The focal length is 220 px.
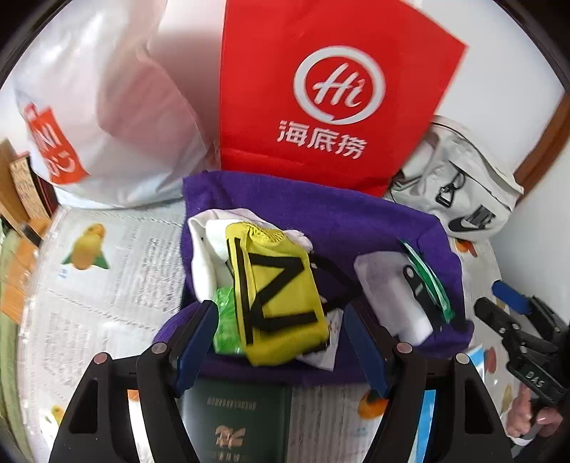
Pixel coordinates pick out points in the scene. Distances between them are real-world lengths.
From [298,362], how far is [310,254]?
4.09 inches

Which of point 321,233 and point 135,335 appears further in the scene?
point 321,233

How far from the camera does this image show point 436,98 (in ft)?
0.47

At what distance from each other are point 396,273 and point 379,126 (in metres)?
0.16

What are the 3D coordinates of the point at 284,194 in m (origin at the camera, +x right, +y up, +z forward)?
(0.004, 0.062, 0.250)

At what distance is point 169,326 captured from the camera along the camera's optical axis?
0.479 ft

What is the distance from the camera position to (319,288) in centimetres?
22.3

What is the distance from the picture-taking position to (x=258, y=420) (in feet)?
0.35

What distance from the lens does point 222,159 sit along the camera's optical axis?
249 mm

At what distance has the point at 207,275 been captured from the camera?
162 millimetres

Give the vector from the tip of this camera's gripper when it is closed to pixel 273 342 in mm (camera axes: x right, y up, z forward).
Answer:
(-5, -29, 6)

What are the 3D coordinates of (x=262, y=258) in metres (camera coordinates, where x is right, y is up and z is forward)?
(-0.014, -0.008, 0.165)

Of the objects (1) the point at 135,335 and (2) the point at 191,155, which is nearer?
(1) the point at 135,335

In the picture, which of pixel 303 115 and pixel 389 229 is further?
pixel 389 229

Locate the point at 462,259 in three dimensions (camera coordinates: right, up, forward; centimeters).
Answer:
(34.1, -2.3, 30.9)

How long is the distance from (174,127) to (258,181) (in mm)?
114

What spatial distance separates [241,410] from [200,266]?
11.0cm

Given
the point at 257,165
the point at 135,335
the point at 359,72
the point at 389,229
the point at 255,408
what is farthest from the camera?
the point at 389,229

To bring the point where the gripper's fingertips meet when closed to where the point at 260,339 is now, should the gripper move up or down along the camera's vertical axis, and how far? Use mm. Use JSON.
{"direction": "down", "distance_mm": 26}

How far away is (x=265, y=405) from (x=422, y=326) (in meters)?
0.18

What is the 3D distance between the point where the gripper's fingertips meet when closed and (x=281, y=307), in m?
0.03

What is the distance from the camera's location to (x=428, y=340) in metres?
0.19

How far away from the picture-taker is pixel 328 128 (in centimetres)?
20.0

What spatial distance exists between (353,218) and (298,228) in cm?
7.9

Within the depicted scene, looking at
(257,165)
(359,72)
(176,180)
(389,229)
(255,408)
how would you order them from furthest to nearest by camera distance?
(389,229), (257,165), (176,180), (359,72), (255,408)

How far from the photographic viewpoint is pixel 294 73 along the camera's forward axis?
0.15 metres

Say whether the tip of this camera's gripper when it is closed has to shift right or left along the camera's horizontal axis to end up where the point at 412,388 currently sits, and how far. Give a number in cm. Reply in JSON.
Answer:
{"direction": "right", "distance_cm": 4.2}
